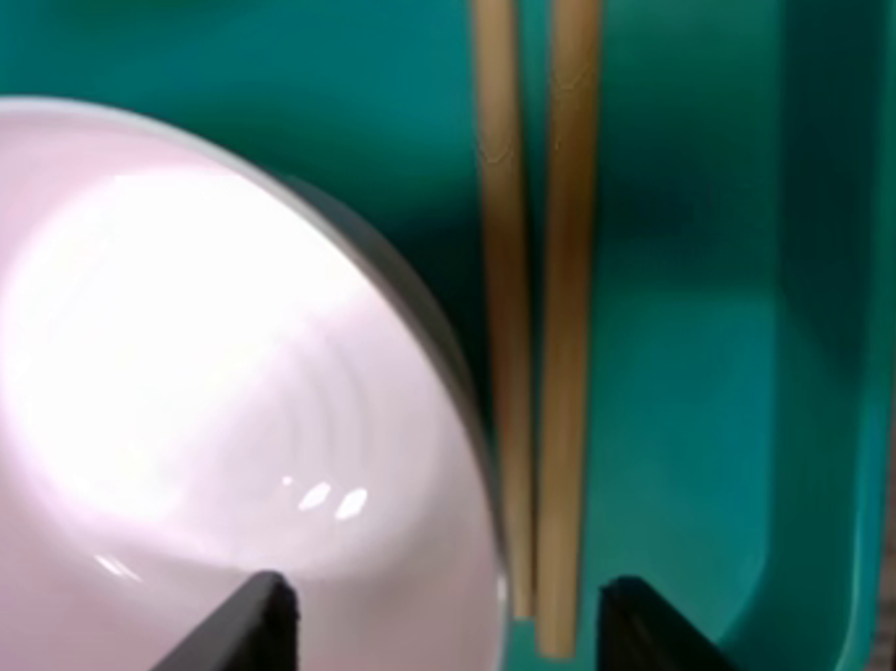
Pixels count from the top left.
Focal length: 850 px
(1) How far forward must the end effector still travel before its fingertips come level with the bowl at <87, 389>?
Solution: about 6.7 cm
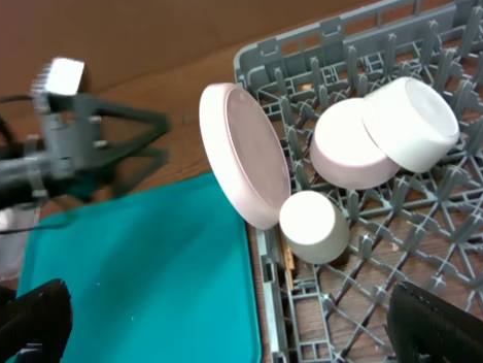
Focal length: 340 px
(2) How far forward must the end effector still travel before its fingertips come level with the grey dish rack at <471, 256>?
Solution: about 23.8 cm
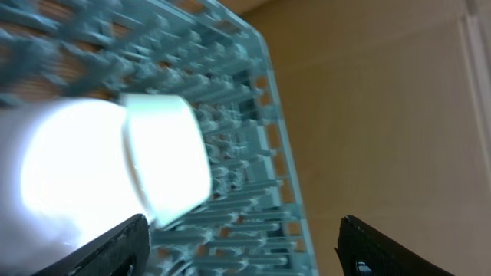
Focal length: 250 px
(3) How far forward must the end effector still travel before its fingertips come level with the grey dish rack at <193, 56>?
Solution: about 31.6 cm
